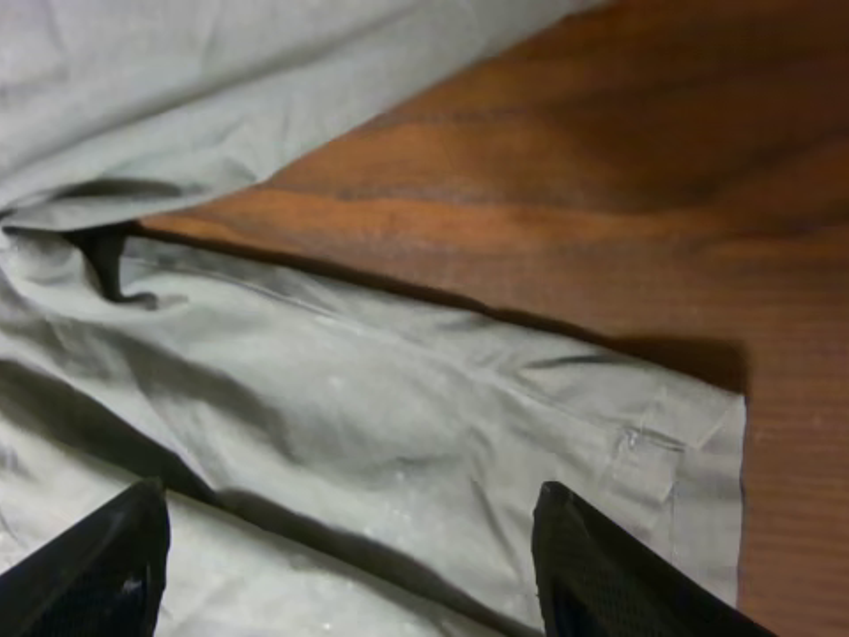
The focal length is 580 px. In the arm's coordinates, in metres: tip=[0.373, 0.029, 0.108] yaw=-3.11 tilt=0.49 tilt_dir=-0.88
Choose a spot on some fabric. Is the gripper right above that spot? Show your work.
Fabric: pixel (36, 363)
Where the gripper would land: (455, 399)
Offset right in the picture ≈ -0.196 m
Offset up in the picture ≈ 0.004 m
Picture right, in the arm's axes = (cos(yaw), sin(yaw)) = (cos(-3.11), sin(-3.11)) = (-1.000, -0.032)
Picture up, in the arm's axes = (-sin(yaw), cos(yaw)) = (0.032, -1.000)
Move = offset right × picture right + offset up × picture up = -0.196 × (-1.000, -0.032) + 0.004 × (0.032, -1.000) = (0.196, 0.002) m
New position = tip + move = (0.373, 0.029) + (0.196, 0.002) = (0.569, 0.031) m
Length of the move = √(0.196² + 0.002²) = 0.196 m
Lined up (within 0.02 m)? 0.196 ≥ 0.02, so no
